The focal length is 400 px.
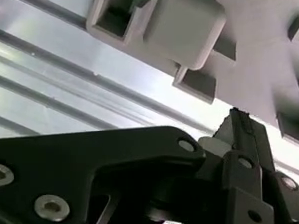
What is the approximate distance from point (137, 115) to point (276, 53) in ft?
0.430

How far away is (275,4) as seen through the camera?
290mm

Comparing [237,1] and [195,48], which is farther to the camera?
[237,1]

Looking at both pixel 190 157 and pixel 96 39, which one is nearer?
pixel 190 157

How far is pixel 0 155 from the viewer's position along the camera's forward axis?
0.086 m

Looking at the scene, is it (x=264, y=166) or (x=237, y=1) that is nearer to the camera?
(x=264, y=166)

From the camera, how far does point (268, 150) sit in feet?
0.461

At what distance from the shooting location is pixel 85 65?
34.7cm

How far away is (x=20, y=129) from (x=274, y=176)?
0.307 metres

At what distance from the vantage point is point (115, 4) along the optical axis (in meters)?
0.304

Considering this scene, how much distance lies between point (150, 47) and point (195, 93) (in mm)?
117

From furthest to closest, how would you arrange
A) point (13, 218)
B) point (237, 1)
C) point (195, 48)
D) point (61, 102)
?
point (61, 102), point (237, 1), point (195, 48), point (13, 218)

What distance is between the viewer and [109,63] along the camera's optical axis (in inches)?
13.48

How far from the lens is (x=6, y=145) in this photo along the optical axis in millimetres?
90

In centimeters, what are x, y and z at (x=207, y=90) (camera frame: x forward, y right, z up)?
(29.9, 4.4, 1.6)

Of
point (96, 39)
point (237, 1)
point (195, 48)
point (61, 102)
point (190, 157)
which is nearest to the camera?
point (190, 157)

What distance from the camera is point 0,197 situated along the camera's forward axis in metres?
0.076

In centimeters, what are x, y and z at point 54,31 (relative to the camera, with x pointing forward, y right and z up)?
(34.0, -7.4, 6.3)

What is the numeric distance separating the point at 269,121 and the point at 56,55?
0.610 feet

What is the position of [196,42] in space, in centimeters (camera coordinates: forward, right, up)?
(17.4, 2.1, 3.0)

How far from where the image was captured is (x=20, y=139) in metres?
0.093

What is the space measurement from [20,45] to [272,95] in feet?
0.690
